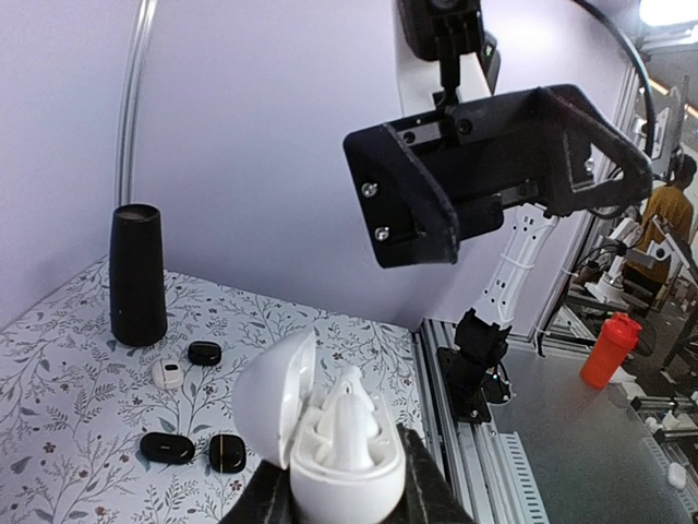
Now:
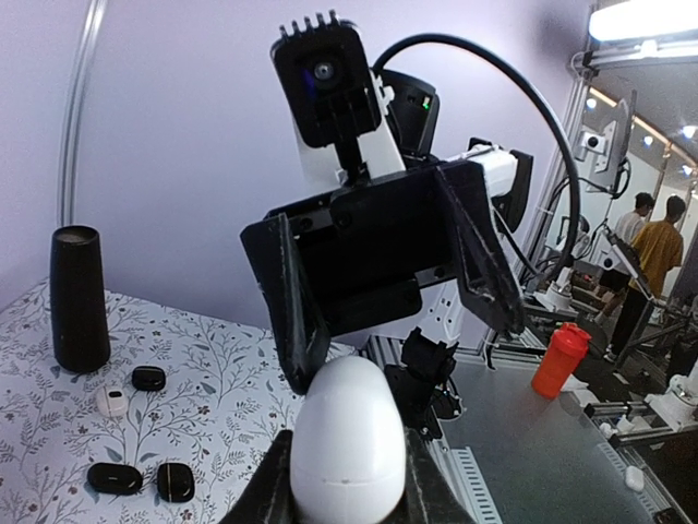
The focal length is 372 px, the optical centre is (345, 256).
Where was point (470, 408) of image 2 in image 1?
[519, 394]
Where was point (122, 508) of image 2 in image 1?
[173, 477]
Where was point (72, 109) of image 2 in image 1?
[129, 95]
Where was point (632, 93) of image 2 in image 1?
[684, 79]
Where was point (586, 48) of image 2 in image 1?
[637, 33]
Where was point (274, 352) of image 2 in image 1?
[329, 330]
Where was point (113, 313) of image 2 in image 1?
[170, 291]
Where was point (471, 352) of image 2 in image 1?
[522, 338]
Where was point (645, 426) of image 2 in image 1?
[690, 423]
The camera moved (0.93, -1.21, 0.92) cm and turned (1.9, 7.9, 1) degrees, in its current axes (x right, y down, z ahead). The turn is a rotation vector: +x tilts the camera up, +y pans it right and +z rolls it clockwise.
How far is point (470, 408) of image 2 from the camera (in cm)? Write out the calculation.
In image 1: (519, 394)
Lens distortion: too large to triangulate
Estimated depth ≈ 64.5 cm
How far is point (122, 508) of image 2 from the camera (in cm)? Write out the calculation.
In image 1: (173, 477)
Lens distortion: too large to triangulate
Estimated depth ≈ 29.4 cm
